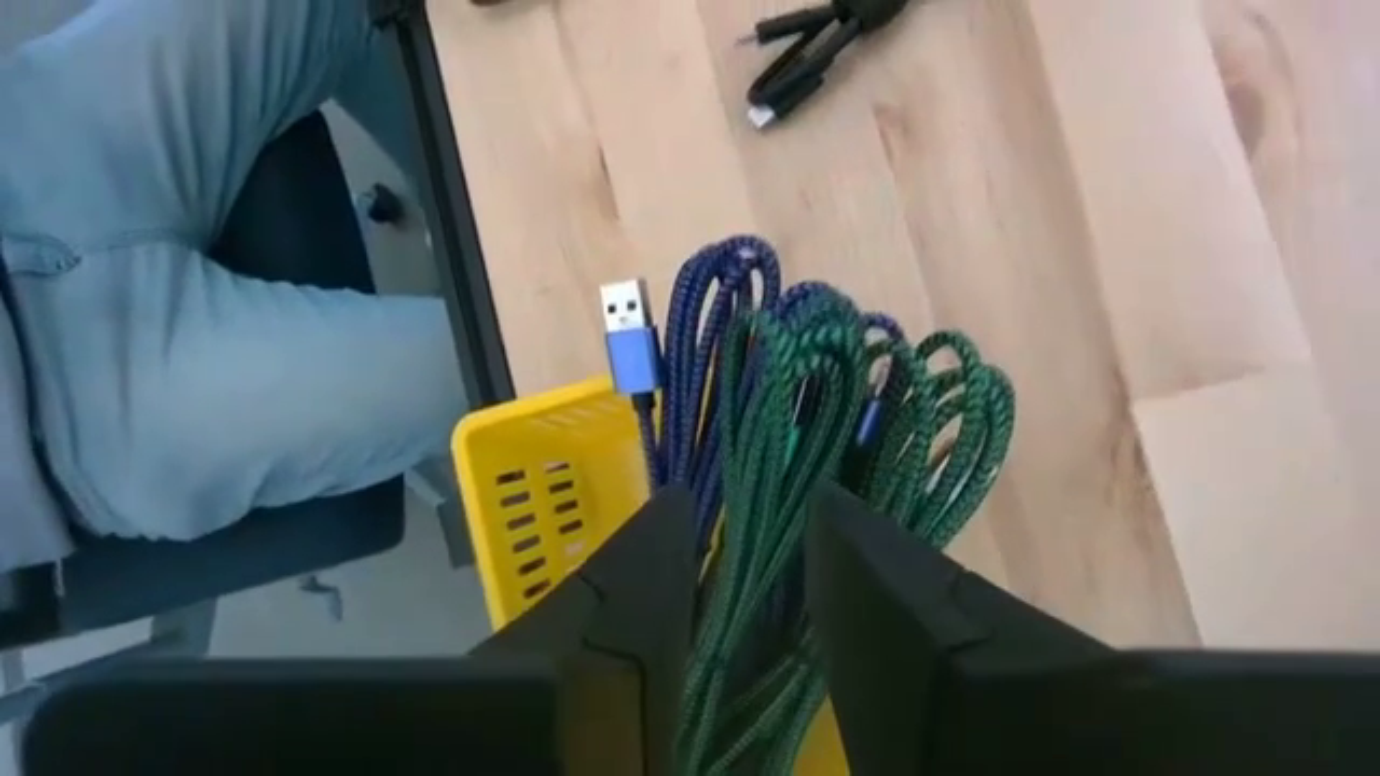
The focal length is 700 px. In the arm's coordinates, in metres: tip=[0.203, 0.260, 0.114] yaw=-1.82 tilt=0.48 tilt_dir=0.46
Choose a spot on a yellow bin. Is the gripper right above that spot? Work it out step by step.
Yellow bin: pixel (548, 449)
Going straight down, the gripper lands at: (843, 451)
Gap right in the picture ≈ -0.092 m
Gap up in the picture ≈ 0.000 m
Picture right, in the arm's axes = (cos(yaw), sin(yaw)) = (cos(-1.82), sin(-1.82)) = (-0.247, -0.969)
Picture up, in the arm's axes = (-sin(yaw), cos(yaw)) = (0.969, -0.247)
Move = gap right · picture right + gap up · picture up = -0.092 · (-0.247, -0.969) + 0.000 · (0.969, -0.247) = (0.023, 0.089) m
Goal = tip + move = (0.203, 0.260) + (0.023, 0.089) = (0.226, 0.349) m
Length of the move = √(0.023² + 0.089²) = 0.092 m
Lined up (within 0.02 m)? 0.092 ≥ 0.02, so no
